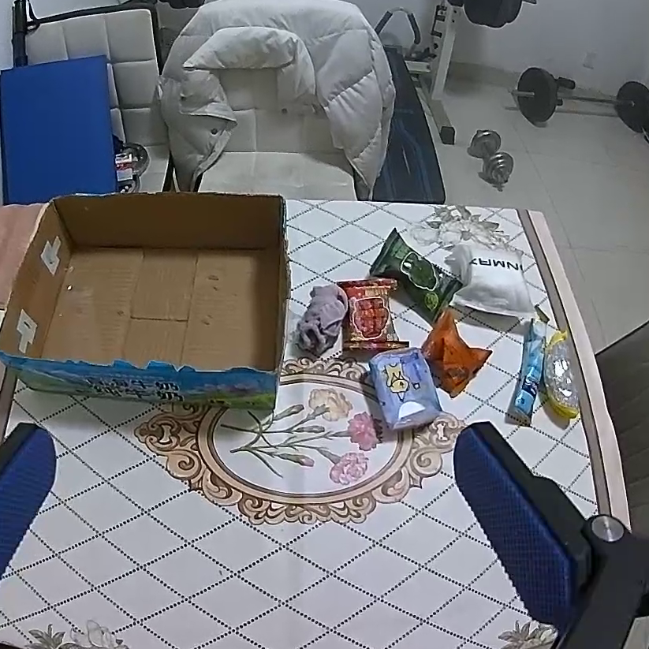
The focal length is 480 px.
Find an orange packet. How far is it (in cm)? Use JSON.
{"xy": [459, 352], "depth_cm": 57.5}
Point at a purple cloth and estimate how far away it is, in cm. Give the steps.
Location: (320, 318)
Endpoints: (306, 356), (337, 285)
Size in pixels = sqrt((337 - 306)^2 + (356 - 285)^2) = 77 px
True size ≈ 10.5 cm
Distance from the camera = focal length * true size / size in pixels = 480 * 10.5 / 77 = 65.5 cm
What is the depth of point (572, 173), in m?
1.863
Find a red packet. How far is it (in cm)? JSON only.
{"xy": [369, 315], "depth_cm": 63.0}
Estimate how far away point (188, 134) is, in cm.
123.2
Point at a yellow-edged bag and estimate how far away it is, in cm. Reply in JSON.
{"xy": [559, 374], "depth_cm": 58.1}
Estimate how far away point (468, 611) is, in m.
0.425
